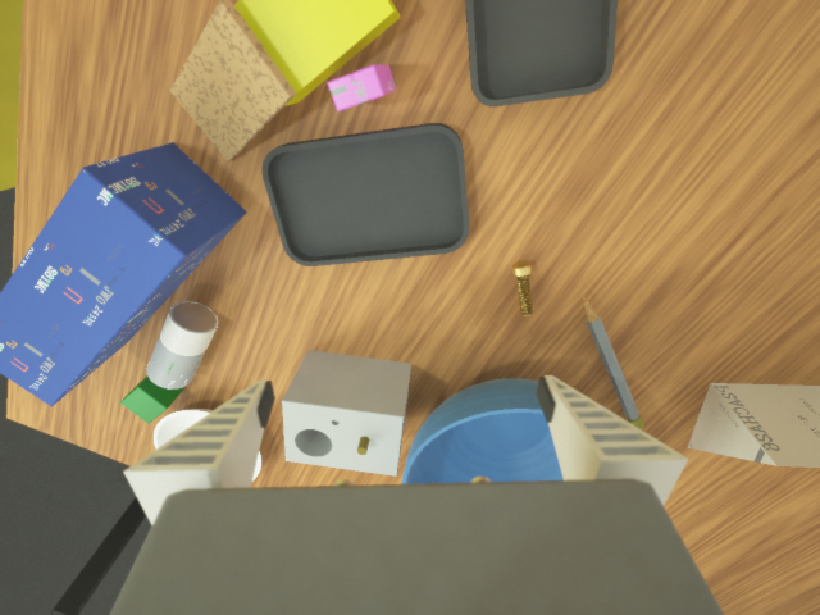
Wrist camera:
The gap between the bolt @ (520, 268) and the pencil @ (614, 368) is 33mm.
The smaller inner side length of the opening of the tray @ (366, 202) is 69mm.
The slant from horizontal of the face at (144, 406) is 0 deg.
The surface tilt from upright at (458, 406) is 9 deg.
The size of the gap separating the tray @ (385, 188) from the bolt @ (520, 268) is 36mm.
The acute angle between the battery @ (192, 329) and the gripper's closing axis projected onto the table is 58 deg.
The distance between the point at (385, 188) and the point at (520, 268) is 99mm.
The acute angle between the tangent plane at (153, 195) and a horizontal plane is 90 deg.
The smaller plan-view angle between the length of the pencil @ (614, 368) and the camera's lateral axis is 61 deg.
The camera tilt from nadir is 29 deg.
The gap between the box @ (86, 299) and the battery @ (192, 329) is 7mm.
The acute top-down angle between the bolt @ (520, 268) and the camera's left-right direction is 78 deg.
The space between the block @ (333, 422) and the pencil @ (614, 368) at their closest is 129mm.
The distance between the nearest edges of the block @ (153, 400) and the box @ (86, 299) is 29mm.
